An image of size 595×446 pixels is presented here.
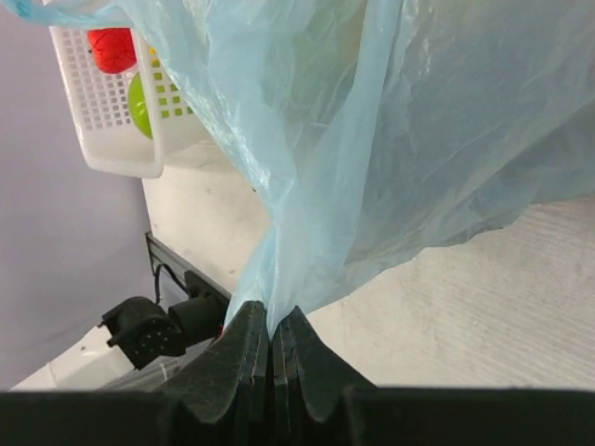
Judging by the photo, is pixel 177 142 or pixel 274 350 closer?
pixel 274 350

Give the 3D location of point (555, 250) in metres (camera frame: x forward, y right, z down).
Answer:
(0.248, 0.131, 0.014)

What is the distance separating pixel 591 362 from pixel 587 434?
10.13 inches

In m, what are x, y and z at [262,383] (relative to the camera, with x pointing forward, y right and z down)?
(0.088, -0.007, 0.030)

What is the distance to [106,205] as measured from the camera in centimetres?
83.3

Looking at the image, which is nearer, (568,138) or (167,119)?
(568,138)

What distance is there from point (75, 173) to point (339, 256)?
77.4 cm

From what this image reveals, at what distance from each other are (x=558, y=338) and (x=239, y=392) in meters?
0.238

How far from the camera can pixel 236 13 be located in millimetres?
129

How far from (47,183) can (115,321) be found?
0.317m

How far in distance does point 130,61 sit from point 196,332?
1.214 ft

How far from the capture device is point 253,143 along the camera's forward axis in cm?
13.0

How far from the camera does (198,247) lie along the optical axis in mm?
682

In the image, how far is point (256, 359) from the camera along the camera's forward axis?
96 mm

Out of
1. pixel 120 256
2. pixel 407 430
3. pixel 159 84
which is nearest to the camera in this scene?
pixel 407 430

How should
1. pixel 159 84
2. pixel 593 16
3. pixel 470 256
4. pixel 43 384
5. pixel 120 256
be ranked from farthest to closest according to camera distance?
pixel 120 256 > pixel 43 384 > pixel 159 84 > pixel 470 256 > pixel 593 16

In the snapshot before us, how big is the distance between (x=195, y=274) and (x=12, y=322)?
35.9cm

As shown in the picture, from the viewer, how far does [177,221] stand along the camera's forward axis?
73.0 cm

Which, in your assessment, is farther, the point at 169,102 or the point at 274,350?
the point at 169,102

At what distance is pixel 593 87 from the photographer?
0.616 ft

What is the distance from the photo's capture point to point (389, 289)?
36.1 centimetres

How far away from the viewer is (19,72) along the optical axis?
71.0cm

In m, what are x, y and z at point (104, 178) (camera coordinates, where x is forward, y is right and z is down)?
(0.822, -0.338, -0.077)
